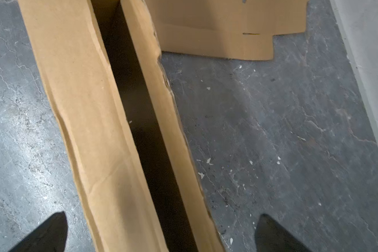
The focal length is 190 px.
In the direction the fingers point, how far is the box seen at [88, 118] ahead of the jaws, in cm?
~5.9cm
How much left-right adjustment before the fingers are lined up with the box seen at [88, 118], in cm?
4.9cm left
